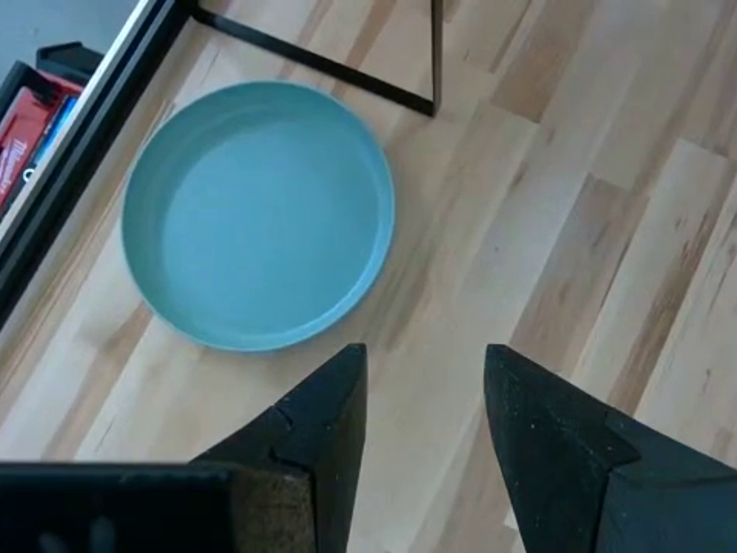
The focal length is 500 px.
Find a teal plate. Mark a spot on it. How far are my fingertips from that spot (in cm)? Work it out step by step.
Where the fingertips would meet: at (433, 367), depth: about 11.0 cm
Teal plate: at (258, 214), depth: about 34.8 cm
Forward = object depth - fingertip depth = 34.8 - 11.0 = 23.8 cm
Right of the fingertips: about -10.0 cm
Down from the fingertips: about -6.5 cm
Distance = sqrt(forward^2 + right^2 + down^2) = sqrt(23.8^2 + (-10.0)^2 + (-6.5)^2) = 26.6 cm
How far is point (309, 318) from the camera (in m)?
0.331
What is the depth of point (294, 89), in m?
0.345
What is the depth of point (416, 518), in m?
0.308
